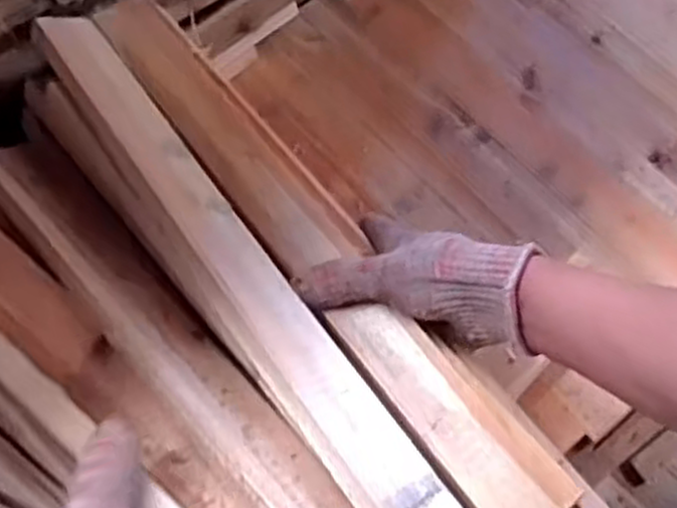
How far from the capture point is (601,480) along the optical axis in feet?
4.170

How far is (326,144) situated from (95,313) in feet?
0.902

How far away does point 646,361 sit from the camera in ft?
1.298

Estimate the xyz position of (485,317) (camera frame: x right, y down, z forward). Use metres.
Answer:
(0.091, 0.039, 0.480)

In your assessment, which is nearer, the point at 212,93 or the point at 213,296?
the point at 213,296

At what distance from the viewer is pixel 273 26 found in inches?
29.53

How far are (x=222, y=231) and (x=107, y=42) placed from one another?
0.209m

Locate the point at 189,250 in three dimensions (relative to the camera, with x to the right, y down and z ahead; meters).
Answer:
(-0.086, -0.004, 0.501)

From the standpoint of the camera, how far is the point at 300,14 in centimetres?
78.2

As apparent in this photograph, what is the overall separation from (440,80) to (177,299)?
33.0cm

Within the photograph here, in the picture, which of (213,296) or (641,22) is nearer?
(213,296)

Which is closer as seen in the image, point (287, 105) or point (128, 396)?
point (128, 396)

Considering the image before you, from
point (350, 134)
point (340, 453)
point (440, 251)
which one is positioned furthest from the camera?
point (350, 134)

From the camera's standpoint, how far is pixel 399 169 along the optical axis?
697 mm

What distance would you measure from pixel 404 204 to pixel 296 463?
11.51 inches

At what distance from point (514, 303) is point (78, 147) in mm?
323

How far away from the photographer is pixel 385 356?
483 mm

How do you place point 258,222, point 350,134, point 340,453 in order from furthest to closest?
1. point 350,134
2. point 258,222
3. point 340,453

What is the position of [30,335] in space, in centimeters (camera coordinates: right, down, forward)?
(-18.4, 4.7, 53.5)

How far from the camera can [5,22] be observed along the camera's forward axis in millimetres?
640

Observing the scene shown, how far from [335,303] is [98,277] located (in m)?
0.153

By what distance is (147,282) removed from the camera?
1.779ft

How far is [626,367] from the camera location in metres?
0.406
